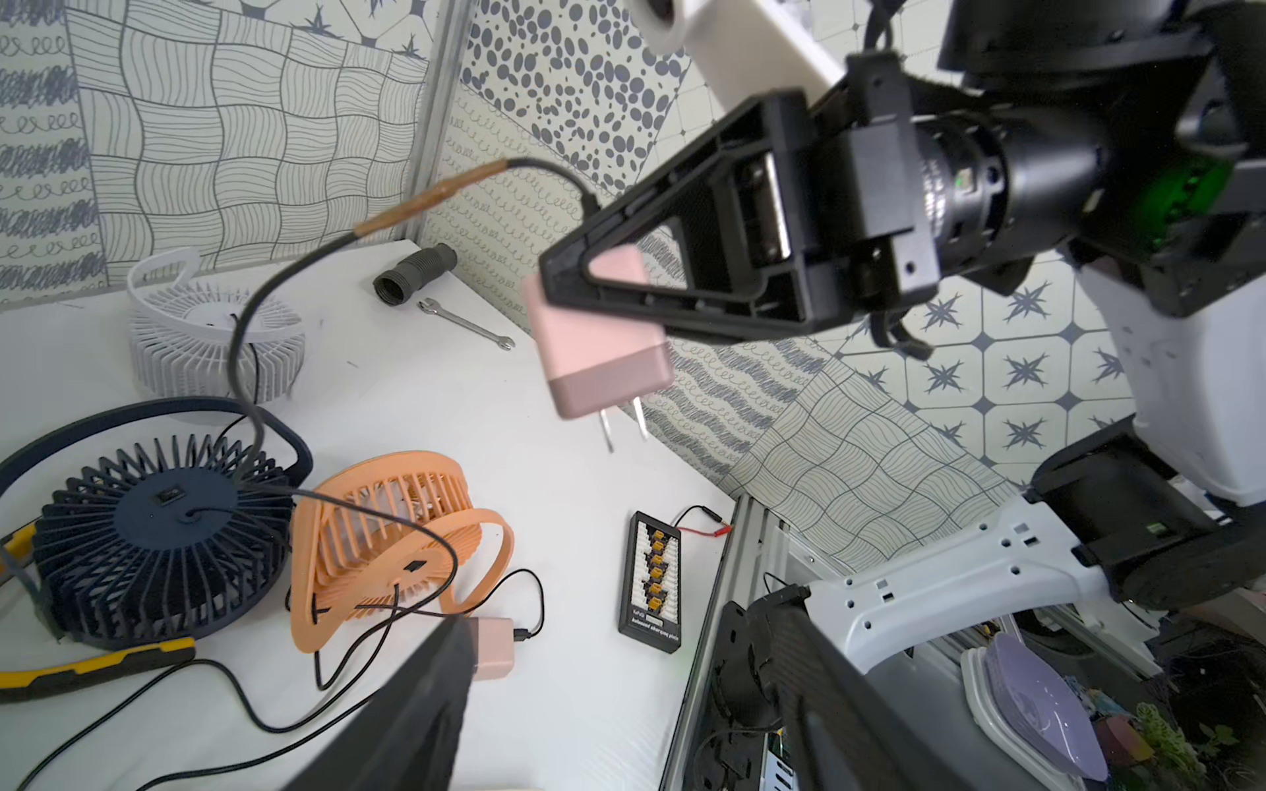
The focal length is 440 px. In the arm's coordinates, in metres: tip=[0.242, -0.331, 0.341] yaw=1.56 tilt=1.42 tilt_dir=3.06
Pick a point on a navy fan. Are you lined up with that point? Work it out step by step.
Navy fan: at (157, 541)
Where the gripper would land if lowered straight down: below the picture
Gap right in the picture ≈ -0.204 m
Gap up in the picture ≈ 0.127 m
Picture right, in the arm's axes = (cos(yaw), sin(yaw)) = (cos(1.56), sin(1.56)) = (0.011, 1.000)
Picture up, in the arm's axes = (-sin(yaw), cos(yaw)) = (-1.000, 0.011)
Move = gap right × picture right + gap up × picture up = -0.204 × (0.011, 1.000) + 0.127 × (-1.000, 0.011) = (-0.129, -0.203) m
New position = tip + move = (0.242, -0.331) + (-0.129, -0.203) = (0.113, -0.534) m
Length of the move = √((-0.129)² + (-0.203)²) = 0.241 m
Lined up (within 0.02 m)? 0.241 ≥ 0.02, so no
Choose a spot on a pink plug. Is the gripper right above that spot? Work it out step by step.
Pink plug: at (595, 356)
Where the gripper would land if lowered straight down: below the picture
Gap right in the picture ≈ -0.017 m
Gap up in the picture ≈ 0.075 m
Picture right, in the arm's axes = (cos(yaw), sin(yaw)) = (cos(1.56), sin(1.56)) = (0.011, 1.000)
Picture up, in the arm's axes = (-sin(yaw), cos(yaw)) = (-1.000, 0.011)
Move = gap right × picture right + gap up × picture up = -0.017 × (0.011, 1.000) + 0.075 × (-1.000, 0.011) = (-0.075, -0.016) m
New position = tip + move = (0.242, -0.331) + (-0.075, -0.016) = (0.167, -0.347) m
Length of the move = √((-0.075)² + (-0.016)²) = 0.077 m
Lined up (within 0.02 m)? 0.077 ≥ 0.02, so no
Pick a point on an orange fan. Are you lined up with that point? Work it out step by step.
Orange fan: at (383, 541)
Where the gripper would land if lowered straight down: below the picture
Gap right in the picture ≈ -0.078 m
Gap up in the picture ≈ 0.145 m
Picture right, in the arm's axes = (cos(yaw), sin(yaw)) = (cos(1.56), sin(1.56)) = (0.011, 1.000)
Picture up, in the arm's axes = (-sin(yaw), cos(yaw)) = (-1.000, 0.011)
Move = gap right × picture right + gap up × picture up = -0.078 × (0.011, 1.000) + 0.145 × (-1.000, 0.011) = (-0.146, -0.076) m
New position = tip + move = (0.242, -0.331) + (-0.146, -0.076) = (0.096, -0.407) m
Length of the move = √((-0.146)² + (-0.076)²) = 0.165 m
Lined up (within 0.02 m)? 0.165 ≥ 0.02, so no
